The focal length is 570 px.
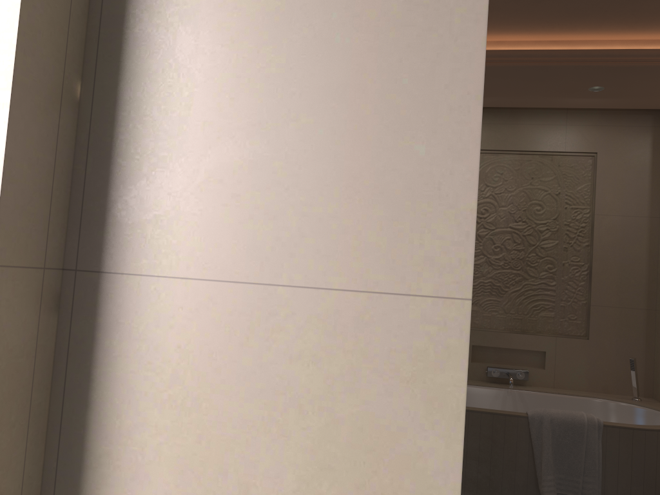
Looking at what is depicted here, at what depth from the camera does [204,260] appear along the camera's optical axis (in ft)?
2.15

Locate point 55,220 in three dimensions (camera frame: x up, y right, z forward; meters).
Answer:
(0.03, -0.32, 0.67)

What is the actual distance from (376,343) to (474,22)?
1.19 ft

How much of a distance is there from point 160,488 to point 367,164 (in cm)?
43

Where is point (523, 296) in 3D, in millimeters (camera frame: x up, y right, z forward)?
(-355, 1391, 4120)

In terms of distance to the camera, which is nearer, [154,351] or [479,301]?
[154,351]

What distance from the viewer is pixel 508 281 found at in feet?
13.6

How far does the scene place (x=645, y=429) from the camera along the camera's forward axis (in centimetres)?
293

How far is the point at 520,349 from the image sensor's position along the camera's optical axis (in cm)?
407

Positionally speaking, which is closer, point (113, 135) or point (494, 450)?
point (113, 135)

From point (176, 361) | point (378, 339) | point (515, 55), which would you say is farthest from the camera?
point (515, 55)

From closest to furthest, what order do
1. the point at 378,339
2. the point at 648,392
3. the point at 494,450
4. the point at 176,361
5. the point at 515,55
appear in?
the point at 378,339, the point at 176,361, the point at 494,450, the point at 515,55, the point at 648,392

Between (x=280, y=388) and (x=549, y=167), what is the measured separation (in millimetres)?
3951

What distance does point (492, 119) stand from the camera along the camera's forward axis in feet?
13.8

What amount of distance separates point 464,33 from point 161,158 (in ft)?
1.22

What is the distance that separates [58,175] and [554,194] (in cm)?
398

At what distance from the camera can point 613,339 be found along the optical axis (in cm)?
396

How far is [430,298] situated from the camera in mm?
605

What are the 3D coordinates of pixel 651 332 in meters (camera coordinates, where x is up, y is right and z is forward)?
(-0.58, 2.20, 3.92)

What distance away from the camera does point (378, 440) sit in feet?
1.98

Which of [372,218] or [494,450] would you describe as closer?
[372,218]

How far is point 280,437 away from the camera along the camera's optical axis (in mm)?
624

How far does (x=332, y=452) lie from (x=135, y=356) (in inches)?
9.9
